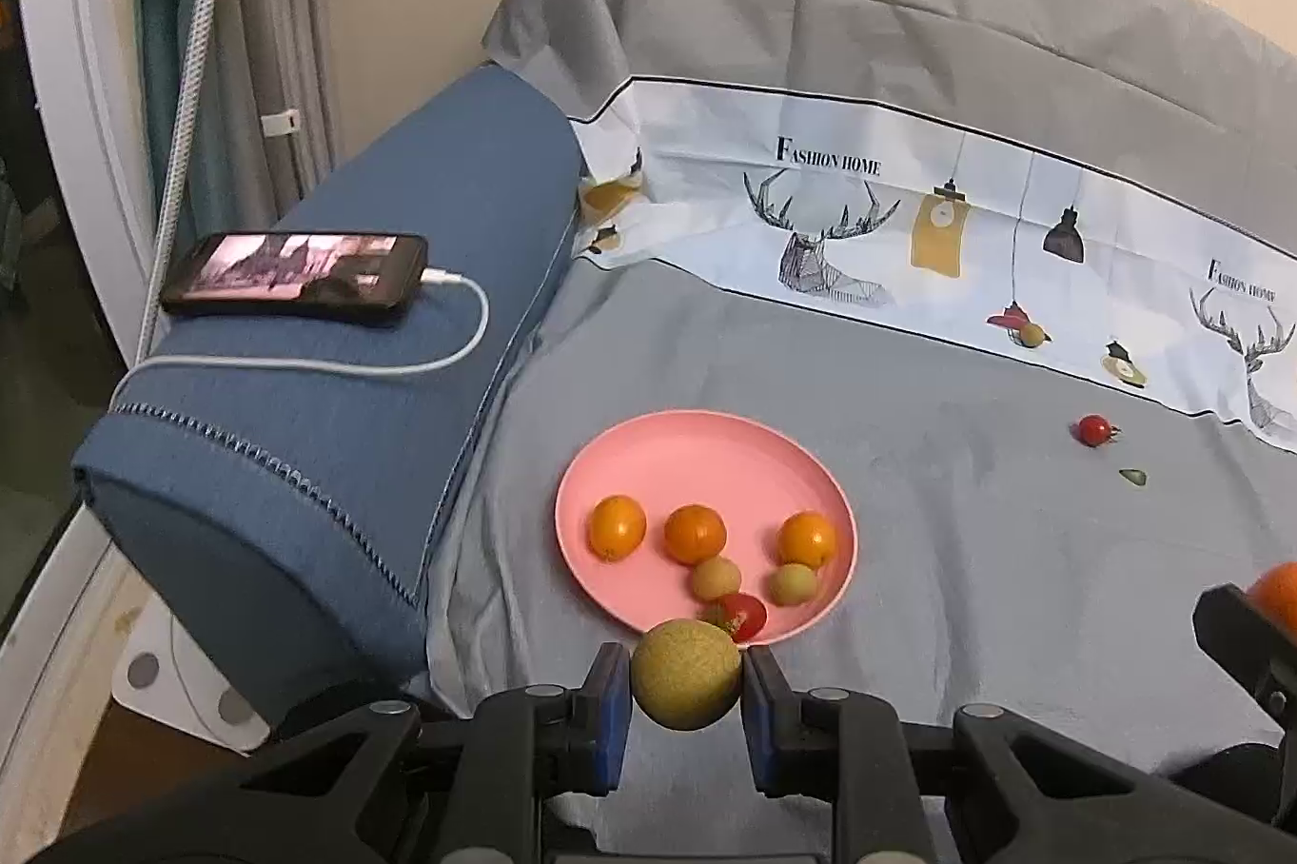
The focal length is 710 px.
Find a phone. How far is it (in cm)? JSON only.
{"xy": [295, 280], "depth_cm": 34.7}
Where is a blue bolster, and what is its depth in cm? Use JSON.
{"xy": [347, 416], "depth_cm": 32.9}
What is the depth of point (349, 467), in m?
0.32
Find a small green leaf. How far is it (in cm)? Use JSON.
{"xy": [1134, 478], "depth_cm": 57.7}
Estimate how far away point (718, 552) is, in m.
0.45
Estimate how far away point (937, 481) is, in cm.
54.8
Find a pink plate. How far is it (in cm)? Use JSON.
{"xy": [699, 449], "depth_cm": 52.2}
